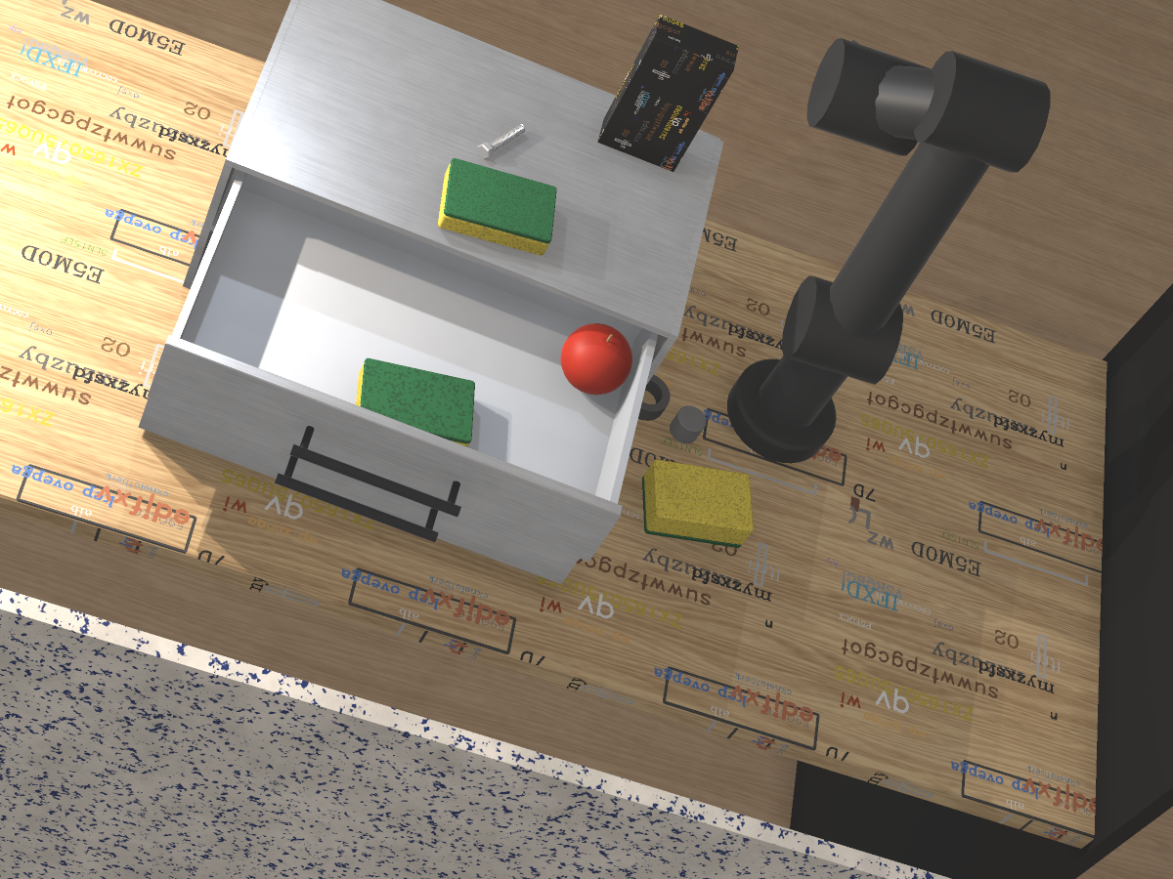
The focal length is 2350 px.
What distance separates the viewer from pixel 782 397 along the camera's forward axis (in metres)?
2.570

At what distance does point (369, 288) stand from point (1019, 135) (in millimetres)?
669

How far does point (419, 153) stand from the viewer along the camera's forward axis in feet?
7.836

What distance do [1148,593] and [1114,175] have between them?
6.691 ft

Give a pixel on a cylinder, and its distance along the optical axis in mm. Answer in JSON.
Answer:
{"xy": [687, 424], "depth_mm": 2567}

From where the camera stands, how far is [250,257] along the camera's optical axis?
2.377 metres

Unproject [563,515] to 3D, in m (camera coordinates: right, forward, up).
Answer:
(-0.022, 2.267, -0.073)

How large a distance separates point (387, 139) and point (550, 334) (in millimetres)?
264

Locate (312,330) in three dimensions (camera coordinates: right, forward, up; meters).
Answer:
(-0.274, 2.355, 0.109)

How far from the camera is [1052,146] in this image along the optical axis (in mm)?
4430

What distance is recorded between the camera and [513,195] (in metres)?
2.364

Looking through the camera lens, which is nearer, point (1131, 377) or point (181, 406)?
point (181, 406)

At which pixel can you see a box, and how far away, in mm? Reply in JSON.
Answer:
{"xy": [668, 93], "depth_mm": 2401}

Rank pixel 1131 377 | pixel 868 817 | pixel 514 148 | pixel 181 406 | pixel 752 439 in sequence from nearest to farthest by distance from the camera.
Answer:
pixel 181 406 < pixel 514 148 < pixel 752 439 < pixel 1131 377 < pixel 868 817

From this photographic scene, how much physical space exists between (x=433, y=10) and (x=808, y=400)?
175.2cm

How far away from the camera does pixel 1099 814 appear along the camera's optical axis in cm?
250.1

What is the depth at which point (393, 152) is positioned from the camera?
2.377 m

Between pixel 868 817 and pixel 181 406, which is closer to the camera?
pixel 181 406

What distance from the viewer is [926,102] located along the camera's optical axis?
7.475 ft
